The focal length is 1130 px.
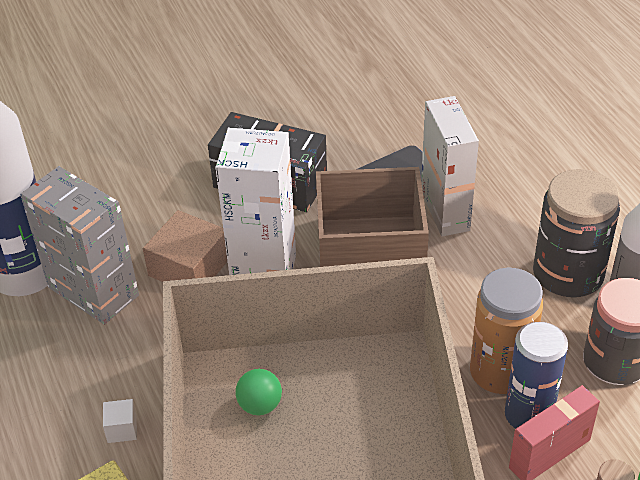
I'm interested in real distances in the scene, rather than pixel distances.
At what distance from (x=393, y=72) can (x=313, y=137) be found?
10.72 inches

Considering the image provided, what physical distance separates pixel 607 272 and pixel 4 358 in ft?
2.410

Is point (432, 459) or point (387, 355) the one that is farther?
point (387, 355)

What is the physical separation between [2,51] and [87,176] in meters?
0.337

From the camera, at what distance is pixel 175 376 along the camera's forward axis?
3.932ft

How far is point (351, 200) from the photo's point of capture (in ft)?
4.745

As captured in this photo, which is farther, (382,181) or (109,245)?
(382,181)

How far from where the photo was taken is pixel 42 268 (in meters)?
1.386

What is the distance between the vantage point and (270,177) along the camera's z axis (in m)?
1.247

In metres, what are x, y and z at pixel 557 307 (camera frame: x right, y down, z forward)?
(0.285, 0.081, 1.360)

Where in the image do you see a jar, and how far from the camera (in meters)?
(576, 232), 1.285 meters

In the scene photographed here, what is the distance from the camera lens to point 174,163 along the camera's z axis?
1.560m

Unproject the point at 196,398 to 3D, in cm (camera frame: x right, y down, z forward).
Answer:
(-13.9, 17.9, 127.9)

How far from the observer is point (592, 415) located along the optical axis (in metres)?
1.188

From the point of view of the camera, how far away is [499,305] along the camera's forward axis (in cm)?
117.6

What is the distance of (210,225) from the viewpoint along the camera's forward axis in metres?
1.401

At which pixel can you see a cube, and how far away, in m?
(119, 421), 1.225 m

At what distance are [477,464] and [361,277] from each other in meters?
0.274

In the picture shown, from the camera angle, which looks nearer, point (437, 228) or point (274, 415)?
point (274, 415)
